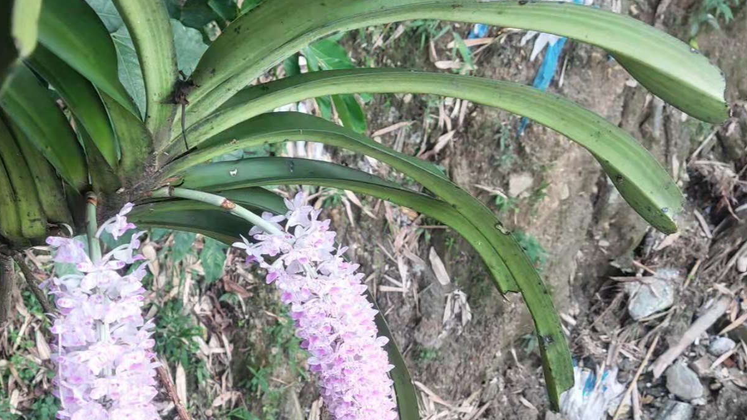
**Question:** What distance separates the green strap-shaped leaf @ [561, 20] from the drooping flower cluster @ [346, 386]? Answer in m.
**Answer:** 0.251 m

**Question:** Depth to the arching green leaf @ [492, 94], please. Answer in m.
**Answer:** 0.575 m

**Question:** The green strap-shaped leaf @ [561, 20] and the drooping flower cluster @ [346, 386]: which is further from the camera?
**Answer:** the drooping flower cluster

